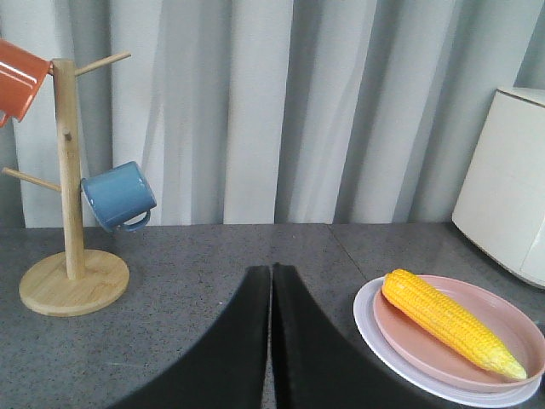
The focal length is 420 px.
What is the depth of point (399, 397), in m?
0.058
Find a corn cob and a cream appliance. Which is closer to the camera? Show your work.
Corn cob: at (424, 304), depth ≈ 51.9 cm
Cream appliance: at (500, 204), depth ≈ 75.1 cm
Depths: 51.9 < 75.1
Closer to the camera: corn cob
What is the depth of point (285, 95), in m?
0.674
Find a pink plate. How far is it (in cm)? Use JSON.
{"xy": [419, 347], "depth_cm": 50.7}
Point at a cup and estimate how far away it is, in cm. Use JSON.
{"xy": [120, 195], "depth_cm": 50.4}
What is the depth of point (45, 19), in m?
0.535
